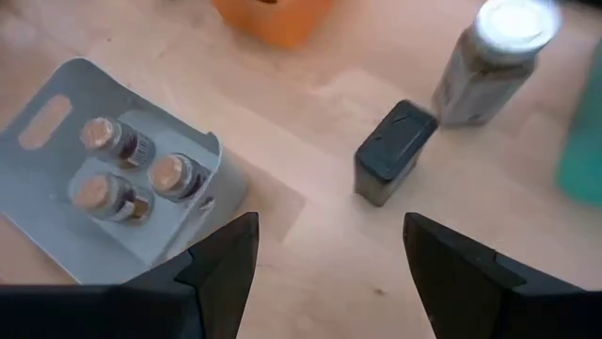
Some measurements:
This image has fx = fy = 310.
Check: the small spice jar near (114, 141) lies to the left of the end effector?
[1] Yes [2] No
[1]
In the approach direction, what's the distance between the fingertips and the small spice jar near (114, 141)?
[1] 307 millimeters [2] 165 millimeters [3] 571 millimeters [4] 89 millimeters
[2]
